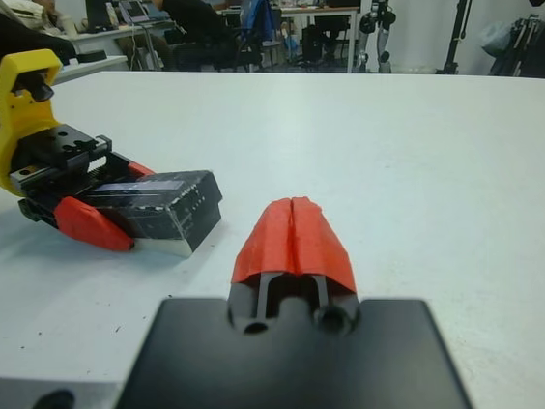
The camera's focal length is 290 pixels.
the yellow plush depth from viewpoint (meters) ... not in frame
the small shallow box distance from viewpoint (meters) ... 0.20
